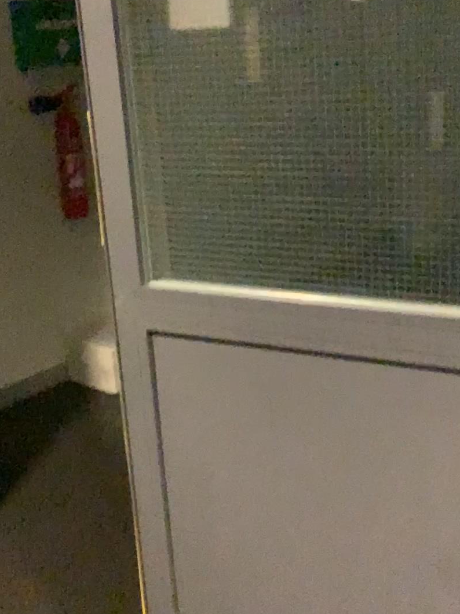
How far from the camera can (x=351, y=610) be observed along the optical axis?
1.58m

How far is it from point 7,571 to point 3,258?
139 cm

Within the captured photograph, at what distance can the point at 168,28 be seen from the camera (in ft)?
4.65

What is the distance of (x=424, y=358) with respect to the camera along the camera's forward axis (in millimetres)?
1370

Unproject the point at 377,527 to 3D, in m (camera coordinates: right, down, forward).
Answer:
(0.24, 0.35, 1.51)

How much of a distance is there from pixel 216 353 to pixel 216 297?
0.10 meters

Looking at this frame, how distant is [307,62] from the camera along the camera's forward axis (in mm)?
1333

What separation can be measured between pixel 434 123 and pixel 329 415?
0.49m

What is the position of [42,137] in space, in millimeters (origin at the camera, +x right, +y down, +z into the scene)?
(-754, -685, 3711)

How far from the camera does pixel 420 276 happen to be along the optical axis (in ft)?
4.47

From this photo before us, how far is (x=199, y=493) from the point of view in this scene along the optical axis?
5.45 feet

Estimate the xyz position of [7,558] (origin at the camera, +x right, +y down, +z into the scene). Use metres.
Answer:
(-0.64, 0.73, 2.71)

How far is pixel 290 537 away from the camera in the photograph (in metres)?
1.59

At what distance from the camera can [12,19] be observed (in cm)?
349

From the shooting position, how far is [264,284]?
4.88 ft
